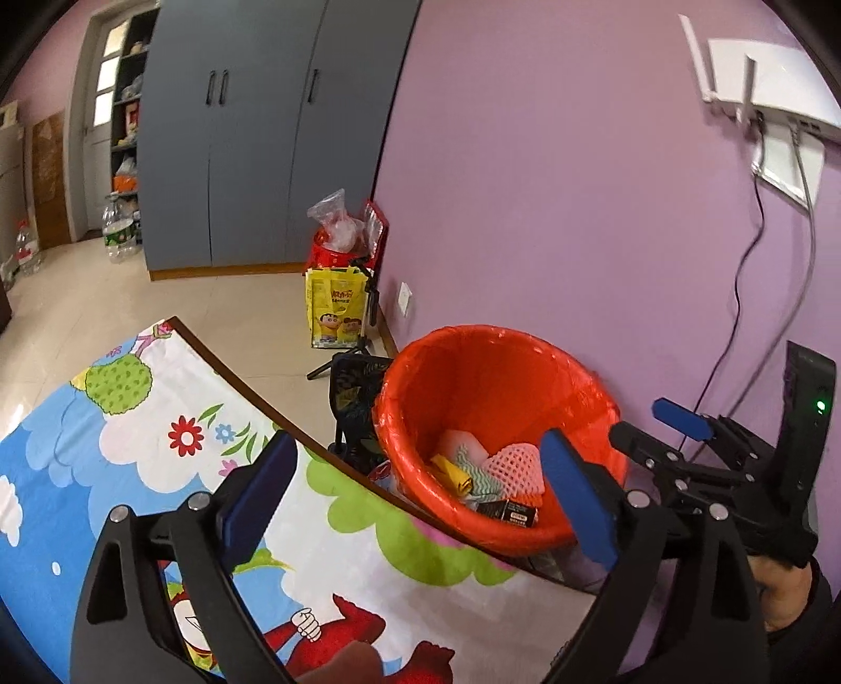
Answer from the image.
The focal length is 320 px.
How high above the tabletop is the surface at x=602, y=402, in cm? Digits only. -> 3.6
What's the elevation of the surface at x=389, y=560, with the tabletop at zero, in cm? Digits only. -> 0.0
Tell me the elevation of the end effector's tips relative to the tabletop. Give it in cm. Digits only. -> 13.5
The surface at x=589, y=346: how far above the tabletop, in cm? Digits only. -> 3.5
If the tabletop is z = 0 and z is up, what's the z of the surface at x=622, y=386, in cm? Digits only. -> 3.5
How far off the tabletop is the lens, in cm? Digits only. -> 24.3
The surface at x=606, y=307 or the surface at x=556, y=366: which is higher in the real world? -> surface at x=606, y=307
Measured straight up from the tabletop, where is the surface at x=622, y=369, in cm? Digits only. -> 5.2
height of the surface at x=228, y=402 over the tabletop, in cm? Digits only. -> 0.0
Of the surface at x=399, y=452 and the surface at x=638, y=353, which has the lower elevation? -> surface at x=399, y=452
